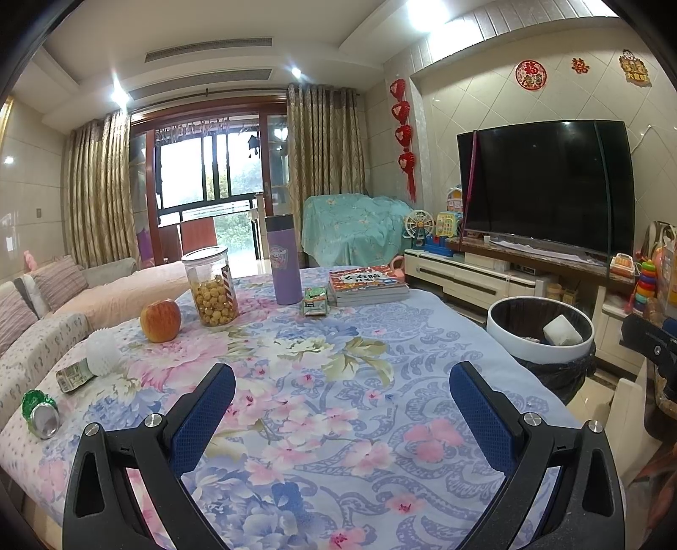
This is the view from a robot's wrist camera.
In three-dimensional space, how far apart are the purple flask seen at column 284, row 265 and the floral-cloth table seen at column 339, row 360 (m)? 0.275
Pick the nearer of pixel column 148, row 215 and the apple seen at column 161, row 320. apple seen at column 161, row 320
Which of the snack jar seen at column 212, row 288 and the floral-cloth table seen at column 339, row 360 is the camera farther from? snack jar
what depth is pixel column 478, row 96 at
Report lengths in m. 1.332
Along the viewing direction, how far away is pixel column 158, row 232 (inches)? 86.2
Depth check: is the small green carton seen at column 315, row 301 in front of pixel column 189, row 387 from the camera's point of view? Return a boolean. False
